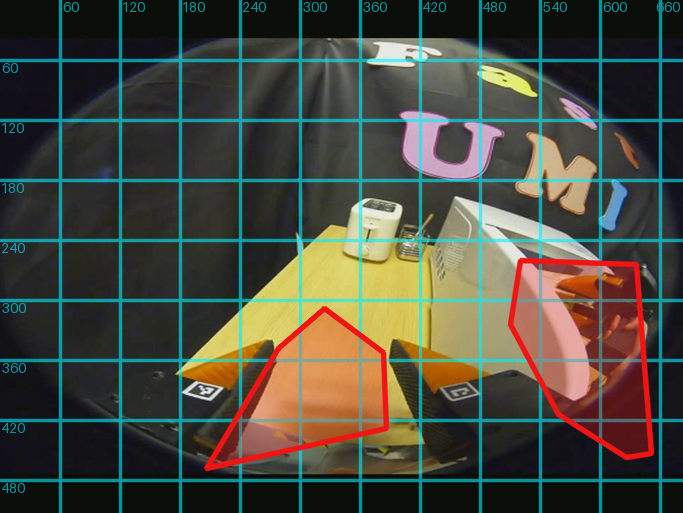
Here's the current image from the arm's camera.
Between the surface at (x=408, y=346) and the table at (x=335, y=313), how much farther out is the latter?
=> roughly 10.8 inches
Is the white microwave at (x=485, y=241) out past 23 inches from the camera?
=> nope
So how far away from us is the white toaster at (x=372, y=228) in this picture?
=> roughly 20.9 inches
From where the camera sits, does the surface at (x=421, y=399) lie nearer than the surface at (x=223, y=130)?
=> yep
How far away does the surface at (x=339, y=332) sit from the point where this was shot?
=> roughly 14.2 inches
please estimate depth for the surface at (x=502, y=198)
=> roughly 22.4 inches
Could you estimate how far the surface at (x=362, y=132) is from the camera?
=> roughly 25.1 inches
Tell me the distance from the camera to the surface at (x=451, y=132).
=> roughly 21.4 inches
